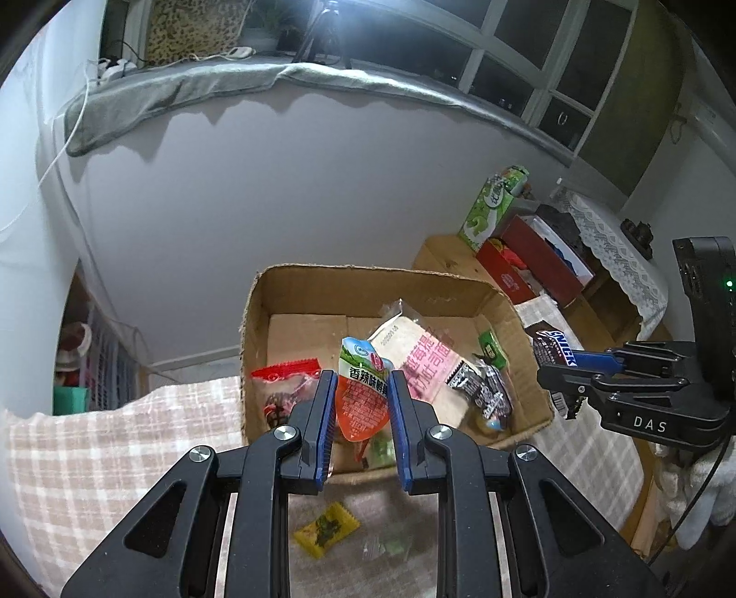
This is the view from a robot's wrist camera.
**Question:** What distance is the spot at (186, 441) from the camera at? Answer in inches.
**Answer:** 6.9

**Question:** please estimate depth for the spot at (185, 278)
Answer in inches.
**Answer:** 23.0

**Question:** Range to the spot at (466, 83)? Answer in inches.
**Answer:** 44.5

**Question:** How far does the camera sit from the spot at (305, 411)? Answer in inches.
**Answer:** 3.7

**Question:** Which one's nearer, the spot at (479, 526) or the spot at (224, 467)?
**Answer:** spot at (479, 526)

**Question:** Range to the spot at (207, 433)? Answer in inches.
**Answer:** 7.4

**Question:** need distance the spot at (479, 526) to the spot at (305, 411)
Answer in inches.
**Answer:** 2.7

